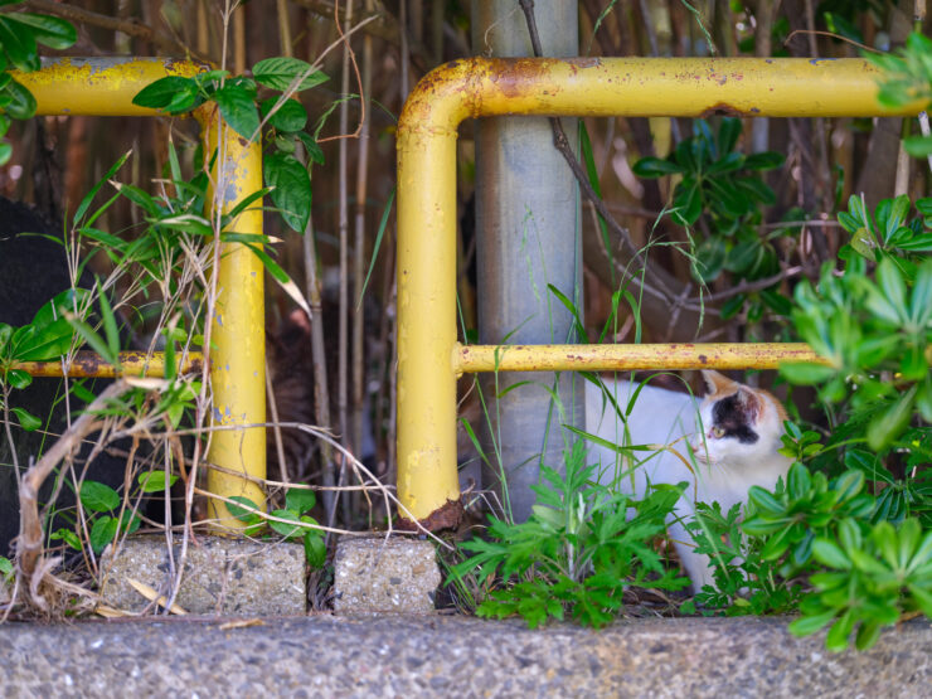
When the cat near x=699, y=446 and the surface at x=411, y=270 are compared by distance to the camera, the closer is the surface at x=411, y=270.
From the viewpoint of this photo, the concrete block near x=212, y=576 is 1.31 m away.
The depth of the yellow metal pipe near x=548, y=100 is 1.35 m.
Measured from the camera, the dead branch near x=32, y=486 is 1.14 m away.
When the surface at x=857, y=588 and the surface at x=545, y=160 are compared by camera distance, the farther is the surface at x=545, y=160.
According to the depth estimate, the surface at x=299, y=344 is 2.38 m from the camera.
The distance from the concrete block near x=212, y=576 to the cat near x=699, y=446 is 0.67 m.
